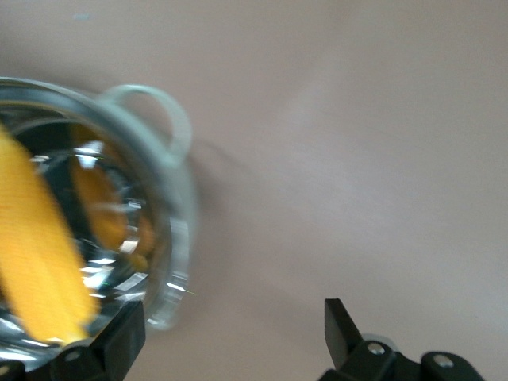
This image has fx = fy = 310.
Is the corn at pixel (46, 294) at a distance of less than 6.8 cm from the tips of the gripper fingers? True or false? False.
